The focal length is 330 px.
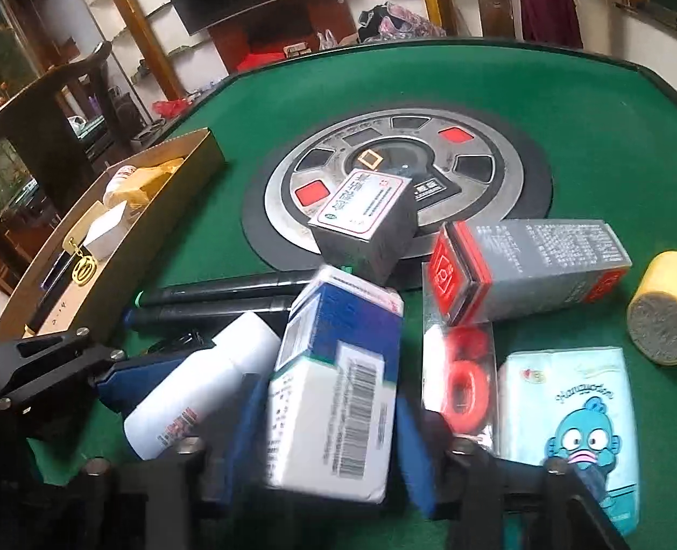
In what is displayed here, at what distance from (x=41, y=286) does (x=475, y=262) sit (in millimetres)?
408

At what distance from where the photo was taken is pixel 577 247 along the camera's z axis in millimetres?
111

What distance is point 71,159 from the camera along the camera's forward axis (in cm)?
43.1

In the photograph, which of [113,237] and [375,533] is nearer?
[375,533]

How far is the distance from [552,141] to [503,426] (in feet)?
0.76

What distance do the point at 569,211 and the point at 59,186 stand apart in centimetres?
69.6

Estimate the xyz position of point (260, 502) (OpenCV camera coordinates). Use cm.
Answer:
(-3.1, 9.3, 11.0)

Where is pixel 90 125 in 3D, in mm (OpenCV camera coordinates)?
(-1396, -891, 1355)

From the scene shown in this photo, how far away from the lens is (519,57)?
0.36 meters

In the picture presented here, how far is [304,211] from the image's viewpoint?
0.22 metres

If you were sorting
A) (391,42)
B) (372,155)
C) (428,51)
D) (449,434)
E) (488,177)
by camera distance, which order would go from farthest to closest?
(391,42) > (428,51) > (372,155) > (488,177) > (449,434)

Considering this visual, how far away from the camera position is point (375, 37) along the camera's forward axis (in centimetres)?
149.5

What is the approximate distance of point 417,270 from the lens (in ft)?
0.55

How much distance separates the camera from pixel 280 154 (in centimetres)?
28.8

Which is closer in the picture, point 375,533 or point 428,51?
point 375,533

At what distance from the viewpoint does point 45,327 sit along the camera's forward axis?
0.733ft

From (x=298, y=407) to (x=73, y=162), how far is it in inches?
25.16

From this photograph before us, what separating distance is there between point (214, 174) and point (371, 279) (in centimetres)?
22.4

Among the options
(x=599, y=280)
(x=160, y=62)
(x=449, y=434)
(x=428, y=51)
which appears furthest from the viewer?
(x=160, y=62)

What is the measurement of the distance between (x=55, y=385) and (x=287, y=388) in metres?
0.10

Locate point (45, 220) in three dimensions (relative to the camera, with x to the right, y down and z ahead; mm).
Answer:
(-1381, -292, 1095)

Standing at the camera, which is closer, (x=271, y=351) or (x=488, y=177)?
(x=271, y=351)

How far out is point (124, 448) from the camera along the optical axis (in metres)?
0.14
